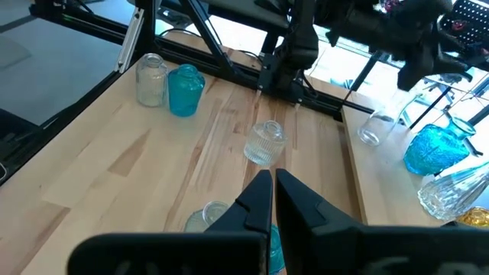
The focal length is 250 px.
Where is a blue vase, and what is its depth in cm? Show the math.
Position in the image: (437, 150)
Edge pixels: (428, 124), (449, 166)
Size in the image = sqrt((449 - 428)**2 + (166 - 124)**2) = 47 px
Actual size ~ 8.8 cm
Depth = focal length * actual size / size in the image = 250 * 8.8 / 47 = 46.8 cm
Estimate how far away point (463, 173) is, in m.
0.420
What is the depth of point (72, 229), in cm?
31.2
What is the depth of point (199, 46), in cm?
70.7
